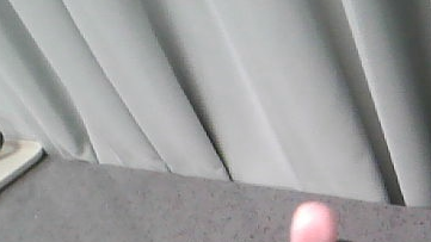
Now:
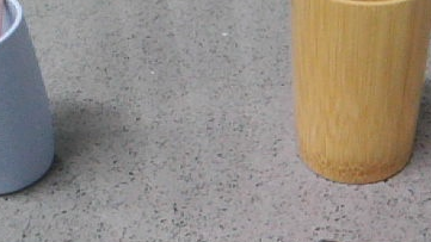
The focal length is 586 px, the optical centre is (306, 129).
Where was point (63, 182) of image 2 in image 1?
out of view
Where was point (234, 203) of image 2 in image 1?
out of view
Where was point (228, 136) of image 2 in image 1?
out of view
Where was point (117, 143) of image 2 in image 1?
out of view
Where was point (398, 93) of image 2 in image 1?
out of view
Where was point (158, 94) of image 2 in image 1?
out of view
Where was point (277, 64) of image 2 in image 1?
out of view
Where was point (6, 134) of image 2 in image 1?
out of view
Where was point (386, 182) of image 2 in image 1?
out of view
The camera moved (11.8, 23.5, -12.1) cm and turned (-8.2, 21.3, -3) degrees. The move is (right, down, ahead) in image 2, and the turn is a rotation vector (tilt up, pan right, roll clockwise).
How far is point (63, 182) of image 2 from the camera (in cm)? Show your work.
In image 1: out of view, so can't triangulate
Depth ≈ 36.1 cm
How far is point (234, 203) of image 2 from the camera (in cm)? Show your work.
In image 1: out of view, so can't triangulate
Depth ≈ 35.0 cm
